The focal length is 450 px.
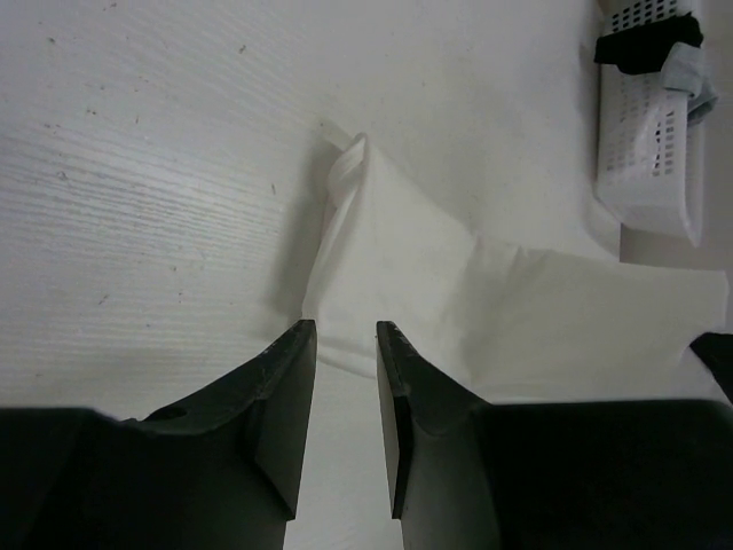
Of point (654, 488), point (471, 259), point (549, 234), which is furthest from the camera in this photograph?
point (549, 234)

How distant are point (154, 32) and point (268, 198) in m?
0.081

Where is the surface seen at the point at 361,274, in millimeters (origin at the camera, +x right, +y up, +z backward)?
(2, 4, -237)

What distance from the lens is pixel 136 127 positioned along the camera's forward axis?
172 millimetres

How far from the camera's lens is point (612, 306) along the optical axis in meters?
0.272

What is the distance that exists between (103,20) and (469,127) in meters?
0.270

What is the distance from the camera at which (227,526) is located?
64 millimetres

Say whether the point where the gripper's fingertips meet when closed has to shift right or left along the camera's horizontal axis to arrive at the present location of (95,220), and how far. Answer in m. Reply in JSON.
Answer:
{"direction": "left", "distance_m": 0.091}

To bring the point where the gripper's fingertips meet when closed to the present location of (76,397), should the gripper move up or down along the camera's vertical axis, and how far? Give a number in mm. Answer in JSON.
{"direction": "down", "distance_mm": 25}

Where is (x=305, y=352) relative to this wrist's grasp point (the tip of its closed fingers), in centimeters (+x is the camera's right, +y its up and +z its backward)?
(-1.1, -0.4, 1.8)

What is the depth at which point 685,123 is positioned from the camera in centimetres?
53.0

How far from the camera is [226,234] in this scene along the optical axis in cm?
20.1

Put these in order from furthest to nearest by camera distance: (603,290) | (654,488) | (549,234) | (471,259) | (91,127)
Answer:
1. (549,234)
2. (471,259)
3. (603,290)
4. (91,127)
5. (654,488)

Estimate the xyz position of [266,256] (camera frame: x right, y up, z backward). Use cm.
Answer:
(-4.4, 1.2, -21.7)

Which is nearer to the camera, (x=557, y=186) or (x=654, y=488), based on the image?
(x=654, y=488)

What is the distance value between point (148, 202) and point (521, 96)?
15.09 inches

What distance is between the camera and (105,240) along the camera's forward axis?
16.4 centimetres

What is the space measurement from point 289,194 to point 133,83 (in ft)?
0.272

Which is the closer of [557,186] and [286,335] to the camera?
[286,335]

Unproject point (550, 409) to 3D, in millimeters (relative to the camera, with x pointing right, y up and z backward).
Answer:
(14, -10, -33)

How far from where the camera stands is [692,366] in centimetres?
25.0

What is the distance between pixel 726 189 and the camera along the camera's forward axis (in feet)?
2.263

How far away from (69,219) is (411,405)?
5.61 inches

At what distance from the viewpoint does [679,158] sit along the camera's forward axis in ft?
1.744

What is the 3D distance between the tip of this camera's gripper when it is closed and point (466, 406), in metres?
0.077

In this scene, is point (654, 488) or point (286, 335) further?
point (286, 335)

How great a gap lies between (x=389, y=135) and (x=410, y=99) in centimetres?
3.8
